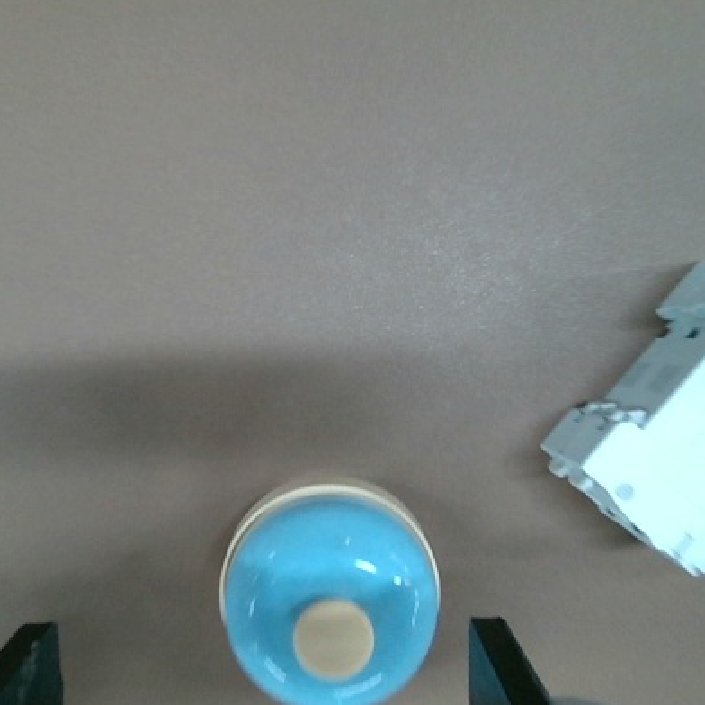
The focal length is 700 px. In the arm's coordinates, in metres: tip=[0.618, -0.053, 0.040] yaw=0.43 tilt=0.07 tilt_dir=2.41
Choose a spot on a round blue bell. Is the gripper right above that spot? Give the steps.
Round blue bell: pixel (328, 621)
Where the gripper would land: (267, 616)
Gap right in the picture ≈ 0.015 m
Gap up in the picture ≈ 0.000 m
Picture right, in the arm's axes = (cos(yaw), sin(yaw)) = (cos(0.43), sin(0.43)) = (0.909, 0.417)
Picture up, in the arm's axes = (-sin(yaw), cos(yaw)) = (-0.417, 0.909)
Move = gap right × picture right + gap up × picture up = 0.015 × (0.909, 0.417) + 0.000 × (-0.417, 0.909) = (0.014, 0.006) m
New position = tip + move = (0.618, -0.053) + (0.014, 0.006) = (0.632, -0.047) m
Distance to move = √(0.014² + 0.006²) = 0.015 m
Lined up (within 0.02 m)? 0.015 < 0.02, so yes
